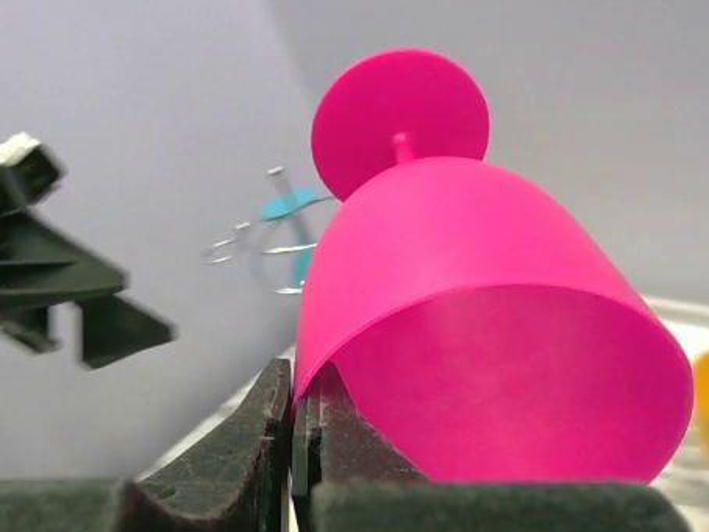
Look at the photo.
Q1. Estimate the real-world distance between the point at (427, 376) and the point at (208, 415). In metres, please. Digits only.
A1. 0.801

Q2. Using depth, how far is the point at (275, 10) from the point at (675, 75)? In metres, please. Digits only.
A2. 0.567

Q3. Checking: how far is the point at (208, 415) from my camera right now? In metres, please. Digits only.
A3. 0.916

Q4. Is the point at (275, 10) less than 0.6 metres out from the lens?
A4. no

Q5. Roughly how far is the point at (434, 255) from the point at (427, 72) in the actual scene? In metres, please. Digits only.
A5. 0.148

